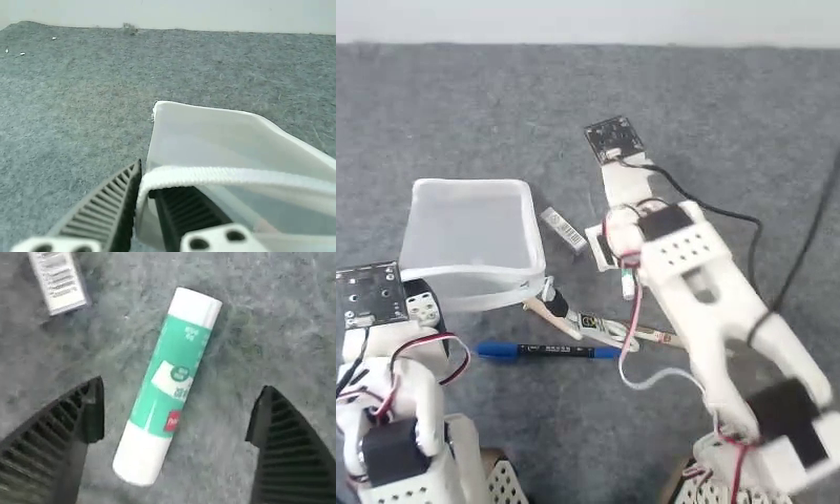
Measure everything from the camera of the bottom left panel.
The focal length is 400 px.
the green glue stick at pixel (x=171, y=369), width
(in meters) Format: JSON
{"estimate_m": 0.020}
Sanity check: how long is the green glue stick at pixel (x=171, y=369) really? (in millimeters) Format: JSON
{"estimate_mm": 89}
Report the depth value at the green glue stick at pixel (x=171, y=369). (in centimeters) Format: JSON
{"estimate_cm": 17.5}
